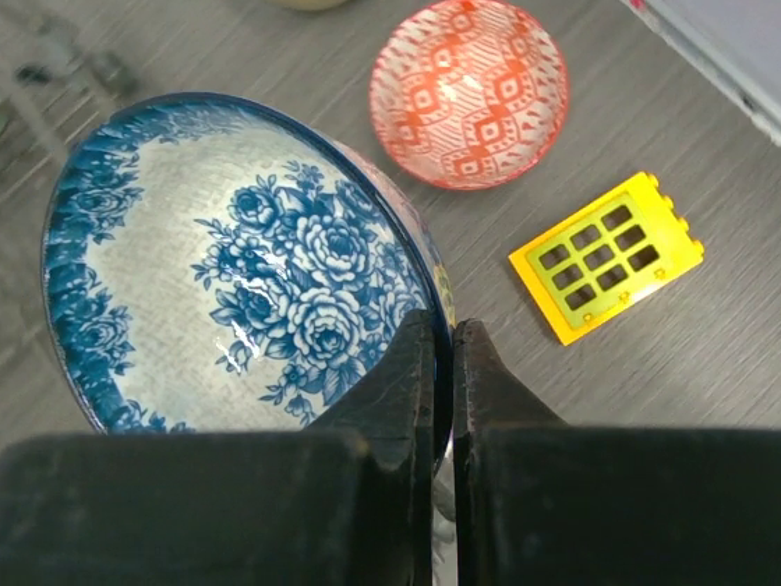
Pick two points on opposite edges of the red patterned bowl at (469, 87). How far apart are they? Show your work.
Actual size ≈ 11.6 cm
Edge pixels: (370, 93), (568, 93)
Apparent size = 568 - 370 = 198 px
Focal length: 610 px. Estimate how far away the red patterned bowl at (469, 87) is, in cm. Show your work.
Depth = focal length * actual size / apparent size = 610 * 11.6 / 198 = 35.7 cm
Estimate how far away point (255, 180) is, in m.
0.170
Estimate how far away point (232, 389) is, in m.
0.184
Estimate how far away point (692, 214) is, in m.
0.385
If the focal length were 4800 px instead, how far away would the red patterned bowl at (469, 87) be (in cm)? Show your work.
Depth = focal length * actual size / apparent size = 4800 * 11.6 / 198 = 281.2 cm
